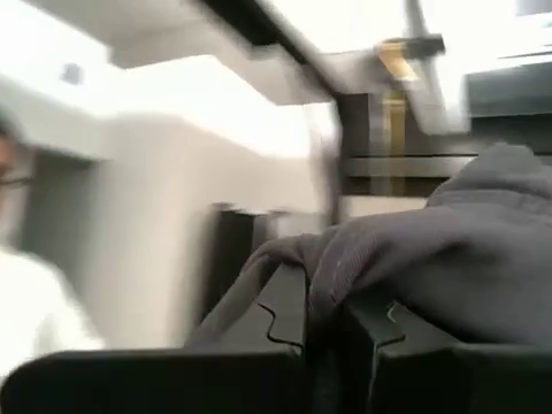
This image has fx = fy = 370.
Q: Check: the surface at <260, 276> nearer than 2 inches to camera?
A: No
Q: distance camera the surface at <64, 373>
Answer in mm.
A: Around 34 millimetres
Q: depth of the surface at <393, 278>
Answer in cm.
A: Around 8.7 centimetres
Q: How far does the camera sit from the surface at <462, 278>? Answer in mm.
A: Around 89 millimetres
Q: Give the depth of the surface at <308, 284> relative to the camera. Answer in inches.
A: Around 3.4 inches
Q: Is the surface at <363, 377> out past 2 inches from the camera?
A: Yes
